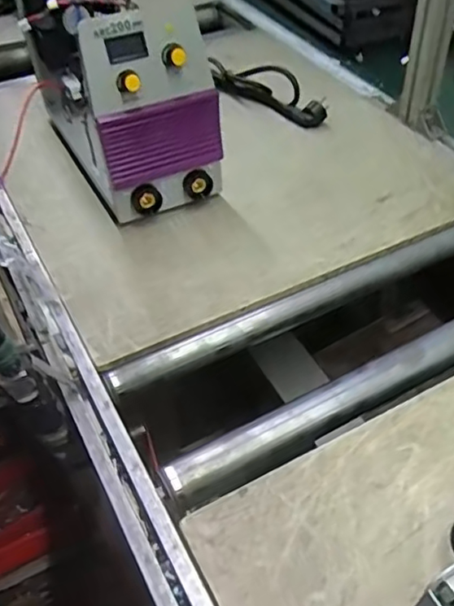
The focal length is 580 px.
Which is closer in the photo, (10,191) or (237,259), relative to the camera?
(237,259)

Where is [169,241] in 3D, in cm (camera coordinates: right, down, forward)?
(-7.3, -7.8, 77.3)

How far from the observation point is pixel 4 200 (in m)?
0.843

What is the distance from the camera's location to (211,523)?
497 mm

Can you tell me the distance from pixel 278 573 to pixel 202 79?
21.55 inches

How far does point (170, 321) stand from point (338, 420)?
0.719 ft

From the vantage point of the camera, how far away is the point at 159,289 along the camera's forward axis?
0.709 m

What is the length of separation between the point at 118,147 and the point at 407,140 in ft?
1.548

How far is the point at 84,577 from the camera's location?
1.091 m

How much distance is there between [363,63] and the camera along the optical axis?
1147 millimetres

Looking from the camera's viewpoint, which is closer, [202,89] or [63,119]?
[202,89]

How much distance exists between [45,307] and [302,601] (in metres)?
0.436

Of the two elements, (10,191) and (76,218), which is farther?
(10,191)

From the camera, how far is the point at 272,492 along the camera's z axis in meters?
0.512

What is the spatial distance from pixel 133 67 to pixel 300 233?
279mm

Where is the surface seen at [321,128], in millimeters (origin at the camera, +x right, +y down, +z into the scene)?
(158, -285, 980)

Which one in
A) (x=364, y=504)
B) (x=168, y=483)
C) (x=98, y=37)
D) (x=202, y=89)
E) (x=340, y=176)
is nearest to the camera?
(x=364, y=504)

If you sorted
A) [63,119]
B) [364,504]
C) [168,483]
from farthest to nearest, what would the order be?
[63,119] → [168,483] → [364,504]

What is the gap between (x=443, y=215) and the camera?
2.566 ft

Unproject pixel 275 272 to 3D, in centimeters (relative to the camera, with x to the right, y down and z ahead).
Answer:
(6.0, -3.6, 72.2)

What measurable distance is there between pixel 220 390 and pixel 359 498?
1.703ft

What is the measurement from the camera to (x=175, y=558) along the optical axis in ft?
1.557

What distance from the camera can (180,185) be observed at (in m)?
0.788
